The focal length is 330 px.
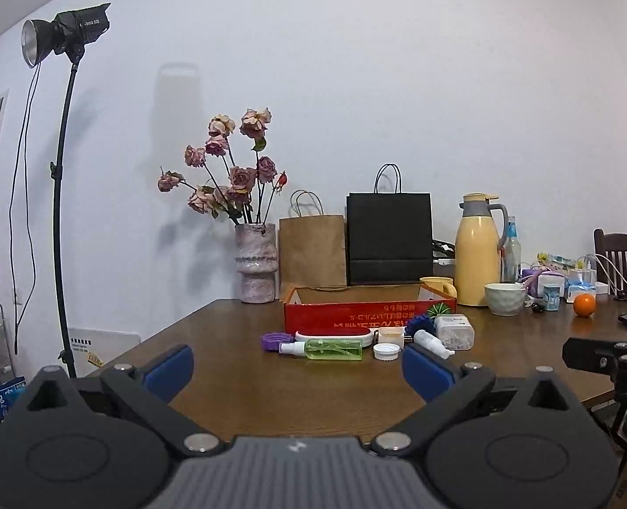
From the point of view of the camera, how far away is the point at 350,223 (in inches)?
37.56

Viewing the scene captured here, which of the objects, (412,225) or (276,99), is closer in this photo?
(412,225)

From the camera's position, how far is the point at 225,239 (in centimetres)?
107.8

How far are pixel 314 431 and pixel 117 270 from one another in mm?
1113

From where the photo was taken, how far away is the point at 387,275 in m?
0.945

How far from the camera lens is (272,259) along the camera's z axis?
981mm

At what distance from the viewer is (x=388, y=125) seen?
1.039 m

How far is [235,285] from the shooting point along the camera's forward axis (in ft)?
3.552

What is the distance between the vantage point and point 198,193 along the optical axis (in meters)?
0.855

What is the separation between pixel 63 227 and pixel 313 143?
109.3cm

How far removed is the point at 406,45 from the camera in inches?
40.34

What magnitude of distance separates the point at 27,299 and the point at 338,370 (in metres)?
1.565

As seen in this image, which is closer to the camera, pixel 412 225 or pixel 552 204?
pixel 412 225

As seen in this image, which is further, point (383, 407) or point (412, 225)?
point (412, 225)

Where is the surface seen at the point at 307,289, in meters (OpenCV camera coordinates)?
(-0.016, 0.087, 0.809)

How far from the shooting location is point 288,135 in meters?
1.054

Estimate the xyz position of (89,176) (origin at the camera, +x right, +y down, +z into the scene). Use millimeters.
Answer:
(-914, -330, 1091)

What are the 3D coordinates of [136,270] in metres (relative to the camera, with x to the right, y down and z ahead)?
(-0.657, 0.054, 1.096)

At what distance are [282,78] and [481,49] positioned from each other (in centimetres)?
82.0

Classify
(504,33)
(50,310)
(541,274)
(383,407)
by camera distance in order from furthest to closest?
(50,310) → (504,33) → (541,274) → (383,407)

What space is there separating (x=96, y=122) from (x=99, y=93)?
0.146m

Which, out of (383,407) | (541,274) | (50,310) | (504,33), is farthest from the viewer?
(50,310)

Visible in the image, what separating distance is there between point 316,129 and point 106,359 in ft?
3.973
